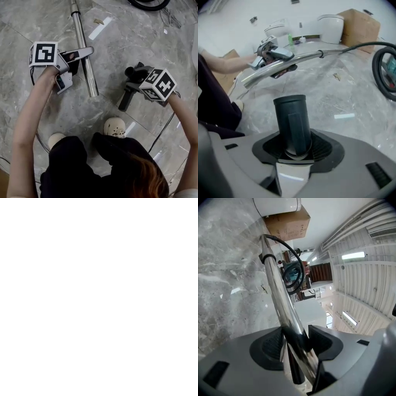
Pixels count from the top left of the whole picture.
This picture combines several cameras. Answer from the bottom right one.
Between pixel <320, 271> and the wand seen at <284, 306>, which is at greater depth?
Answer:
pixel <320, 271>
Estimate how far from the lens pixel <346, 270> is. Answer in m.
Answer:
2.378 m
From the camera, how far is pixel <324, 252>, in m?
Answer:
3.143 m
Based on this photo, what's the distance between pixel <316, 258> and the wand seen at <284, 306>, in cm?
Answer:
602.2 cm
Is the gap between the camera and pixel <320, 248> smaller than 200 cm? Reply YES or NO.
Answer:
NO
